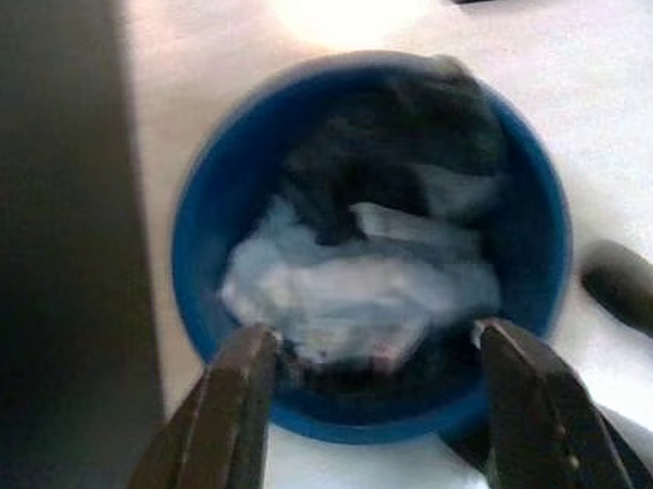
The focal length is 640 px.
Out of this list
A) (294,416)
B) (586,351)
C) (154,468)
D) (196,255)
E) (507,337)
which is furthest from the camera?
(586,351)

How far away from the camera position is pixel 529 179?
47.1cm

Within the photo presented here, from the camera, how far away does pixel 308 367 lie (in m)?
0.55

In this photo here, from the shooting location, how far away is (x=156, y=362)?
700 mm

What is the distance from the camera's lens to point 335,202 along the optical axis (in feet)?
1.83

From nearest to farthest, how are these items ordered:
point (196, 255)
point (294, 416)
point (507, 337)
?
point (507, 337), point (294, 416), point (196, 255)

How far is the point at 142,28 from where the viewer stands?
2.776 ft

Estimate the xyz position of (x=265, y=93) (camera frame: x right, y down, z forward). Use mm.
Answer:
(-48, -117, 496)

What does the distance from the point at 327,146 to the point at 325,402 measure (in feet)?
0.67

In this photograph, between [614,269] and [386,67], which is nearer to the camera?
[386,67]

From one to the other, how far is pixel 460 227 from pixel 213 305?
0.799 feet

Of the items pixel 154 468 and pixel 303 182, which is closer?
pixel 154 468

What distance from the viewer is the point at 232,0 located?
84.2 cm

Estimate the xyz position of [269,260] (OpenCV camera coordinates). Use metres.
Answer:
(-0.051, 0.014, 0.575)

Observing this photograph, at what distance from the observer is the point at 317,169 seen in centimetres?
53.6

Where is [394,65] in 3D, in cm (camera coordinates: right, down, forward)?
(4.9, -12.9, 46.2)

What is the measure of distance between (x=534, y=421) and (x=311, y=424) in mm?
359

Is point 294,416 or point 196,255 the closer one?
point 294,416

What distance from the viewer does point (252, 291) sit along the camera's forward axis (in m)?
0.57

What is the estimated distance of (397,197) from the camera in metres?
0.58

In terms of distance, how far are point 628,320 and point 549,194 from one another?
0.28m

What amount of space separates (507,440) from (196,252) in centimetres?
42.8

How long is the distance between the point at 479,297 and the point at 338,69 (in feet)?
0.76
